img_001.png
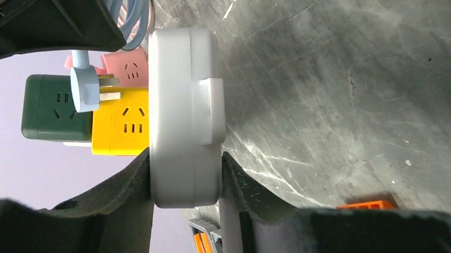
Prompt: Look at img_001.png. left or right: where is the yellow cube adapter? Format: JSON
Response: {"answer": "left"}

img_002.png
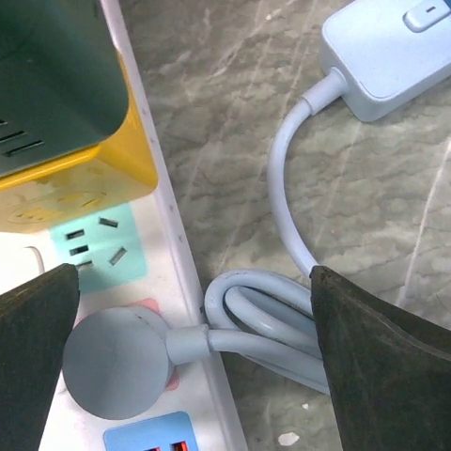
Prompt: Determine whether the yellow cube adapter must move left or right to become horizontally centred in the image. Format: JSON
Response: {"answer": "right"}

